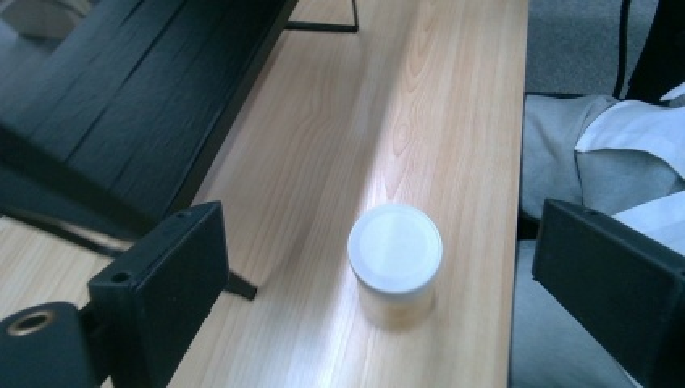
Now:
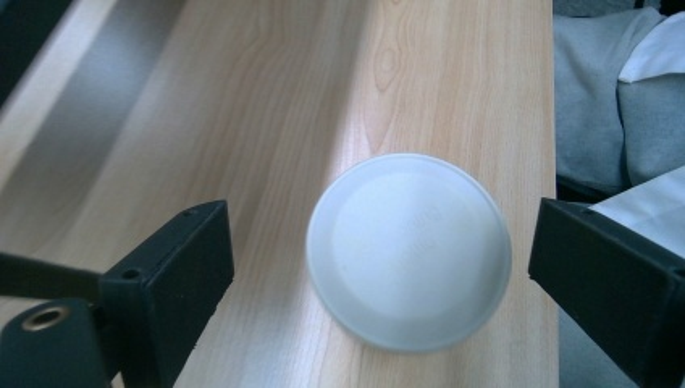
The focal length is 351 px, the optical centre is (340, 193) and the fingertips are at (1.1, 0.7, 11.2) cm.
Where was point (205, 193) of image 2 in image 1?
[273, 221]
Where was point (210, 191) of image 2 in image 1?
[276, 220]
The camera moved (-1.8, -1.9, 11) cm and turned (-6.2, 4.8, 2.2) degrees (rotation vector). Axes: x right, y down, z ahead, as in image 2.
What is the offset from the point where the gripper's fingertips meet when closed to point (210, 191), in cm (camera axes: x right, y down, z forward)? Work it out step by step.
In image 1: (276, 220)
Lens distortion: too large to triangulate
Depth by eye: about 25.0 cm
Right of the camera = (x - centre x) * depth / focal length = (210 - 340) * 25.0 / 351 = -9.3 cm
Down from the camera = (y - centre y) * depth / focal length = (191 - 193) * 25.0 / 351 = -0.1 cm
From the fingertips = (right, down, depth) - fingertips = (-9.3, -0.1, 25.0) - (1.1, 0.7, 11.2) = (-10.4, -0.8, 13.8) cm
Would closing now pinch that exact spot? no
